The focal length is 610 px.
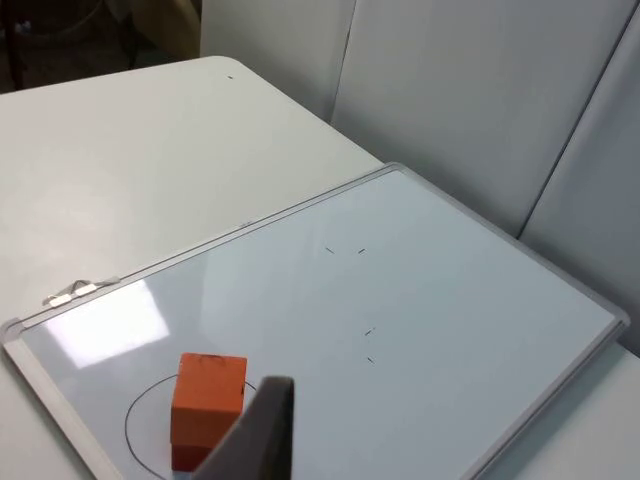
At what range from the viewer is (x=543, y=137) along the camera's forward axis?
2.533 ft

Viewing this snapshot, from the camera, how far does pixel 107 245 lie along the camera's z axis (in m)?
0.69

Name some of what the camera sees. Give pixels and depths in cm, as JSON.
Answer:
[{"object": "red cube", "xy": [191, 453], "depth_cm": 48.0}, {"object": "orange cube", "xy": [208, 391], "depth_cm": 44.7}]

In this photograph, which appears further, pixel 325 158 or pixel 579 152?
pixel 325 158

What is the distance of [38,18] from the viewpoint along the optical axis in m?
2.65

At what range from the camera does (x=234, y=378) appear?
0.46m

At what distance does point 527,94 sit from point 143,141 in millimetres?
518

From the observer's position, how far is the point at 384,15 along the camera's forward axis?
0.89 meters

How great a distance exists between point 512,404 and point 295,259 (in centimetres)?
28.7

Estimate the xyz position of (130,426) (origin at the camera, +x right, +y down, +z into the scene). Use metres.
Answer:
(-0.161, 0.145, 0.525)

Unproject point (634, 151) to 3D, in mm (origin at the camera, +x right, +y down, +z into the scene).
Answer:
(356, -120, 694)

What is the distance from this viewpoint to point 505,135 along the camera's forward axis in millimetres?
812

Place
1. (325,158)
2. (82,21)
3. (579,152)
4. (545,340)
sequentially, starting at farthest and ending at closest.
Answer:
(82,21) > (325,158) > (579,152) > (545,340)

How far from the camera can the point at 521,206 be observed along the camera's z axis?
0.83m

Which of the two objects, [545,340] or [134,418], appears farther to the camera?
[545,340]

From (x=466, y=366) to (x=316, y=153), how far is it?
0.42m

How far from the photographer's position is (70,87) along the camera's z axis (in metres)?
0.94

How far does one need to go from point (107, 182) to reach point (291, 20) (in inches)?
18.18
